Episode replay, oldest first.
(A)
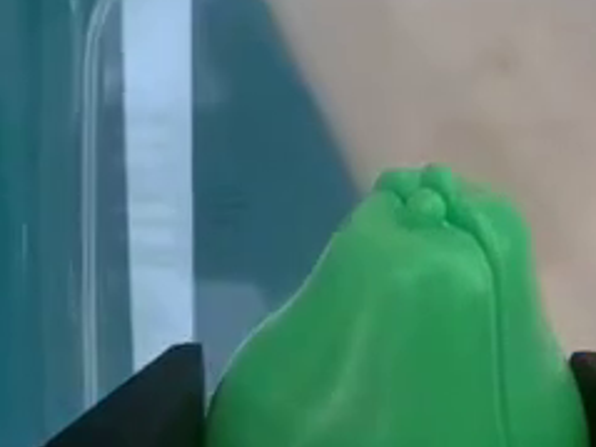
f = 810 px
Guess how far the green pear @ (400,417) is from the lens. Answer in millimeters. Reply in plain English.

Looks like 82 mm.

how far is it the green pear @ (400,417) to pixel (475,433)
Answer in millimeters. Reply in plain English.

Around 8 mm.

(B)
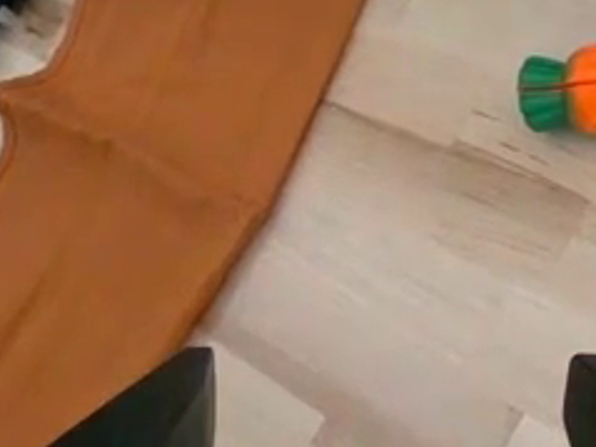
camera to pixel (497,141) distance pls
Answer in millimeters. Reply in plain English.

Approximately 378 mm.

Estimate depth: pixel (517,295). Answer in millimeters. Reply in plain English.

About 346 mm from the camera.

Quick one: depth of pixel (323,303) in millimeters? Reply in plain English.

394 mm from the camera.

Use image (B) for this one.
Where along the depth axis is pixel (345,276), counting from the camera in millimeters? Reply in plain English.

Roughly 393 mm.

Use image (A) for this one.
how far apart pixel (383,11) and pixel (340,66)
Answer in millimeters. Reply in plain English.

They're about 12 mm apart.

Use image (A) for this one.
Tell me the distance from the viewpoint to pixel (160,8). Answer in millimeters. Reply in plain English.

That's 148 mm.

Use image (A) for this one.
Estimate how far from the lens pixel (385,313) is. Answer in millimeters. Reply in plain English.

It's about 82 mm away.

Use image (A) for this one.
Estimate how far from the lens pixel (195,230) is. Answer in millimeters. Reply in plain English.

Roughly 157 mm from the viewpoint.

